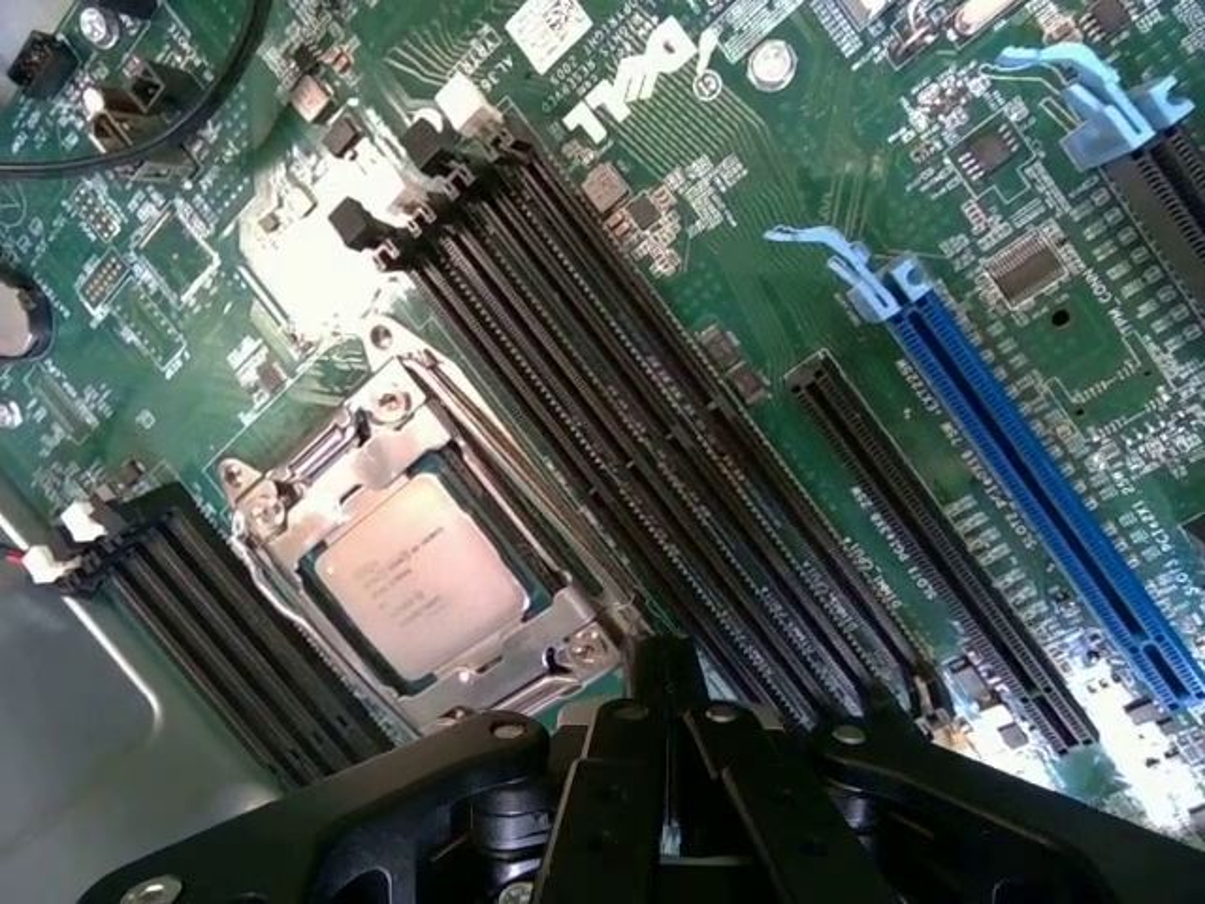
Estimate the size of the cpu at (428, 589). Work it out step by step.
Physical size: about 3.9 cm
Endpoints: (366, 515), (474, 645)
Size in the image = sqrt((474 - 366)^2 + (645 - 515)^2) = 169 px
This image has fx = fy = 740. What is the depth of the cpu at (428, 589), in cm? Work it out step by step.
Distance from the camera = focal length * physical size / size in the image = 740 * 3.9 / 169 = 17.1 cm
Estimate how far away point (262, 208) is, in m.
0.161
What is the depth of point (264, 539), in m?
0.181
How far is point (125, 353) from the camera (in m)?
0.181
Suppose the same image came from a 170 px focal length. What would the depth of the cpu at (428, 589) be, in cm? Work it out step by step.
Distance from the camera = focal length * physical size / size in the image = 170 * 3.9 / 169 = 3.9 cm
